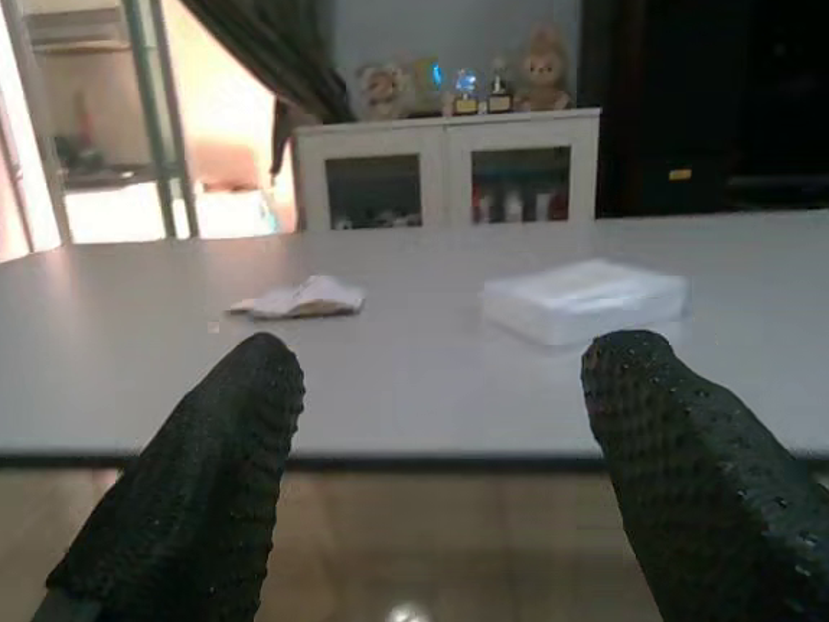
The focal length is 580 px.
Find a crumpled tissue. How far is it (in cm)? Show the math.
Position in the image: (299, 299)
Opposite edges: (239, 302), (363, 292)
Apparent span = sqrt((363 - 239)^2 + (302 - 292)^2) = 124 px
True span: about 12.9 cm
Depth = focal length * true span / apparent span = 580 * 12.9 / 124 = 60.3 cm
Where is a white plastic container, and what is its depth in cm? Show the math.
Position in the image: (583, 296)
Opposite edges: (494, 323), (688, 281)
Apparent span = sqrt((688 - 494)^2 + (323 - 281)^2) = 198 px
True span: about 16.0 cm
Depth = focal length * true span / apparent span = 580 * 16.0 / 198 = 46.9 cm
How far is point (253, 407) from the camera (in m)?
0.08
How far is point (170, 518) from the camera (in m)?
0.06
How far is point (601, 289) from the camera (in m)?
0.45
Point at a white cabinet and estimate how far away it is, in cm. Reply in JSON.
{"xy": [450, 172], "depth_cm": 125.5}
